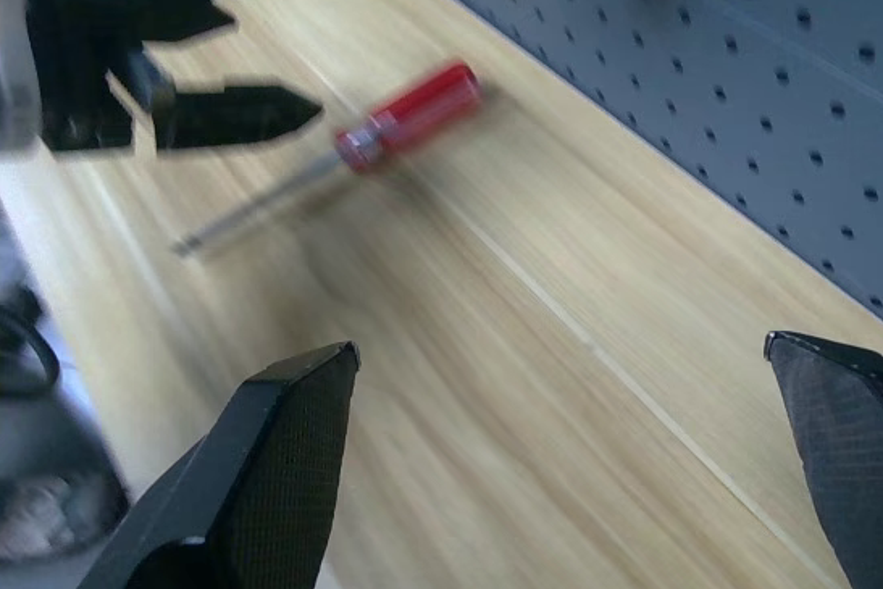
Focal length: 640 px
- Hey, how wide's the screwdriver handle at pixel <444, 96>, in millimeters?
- approximately 25 mm
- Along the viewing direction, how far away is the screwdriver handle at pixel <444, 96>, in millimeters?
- approximately 341 mm
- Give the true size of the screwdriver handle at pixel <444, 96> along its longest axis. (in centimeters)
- approximately 8.3 cm
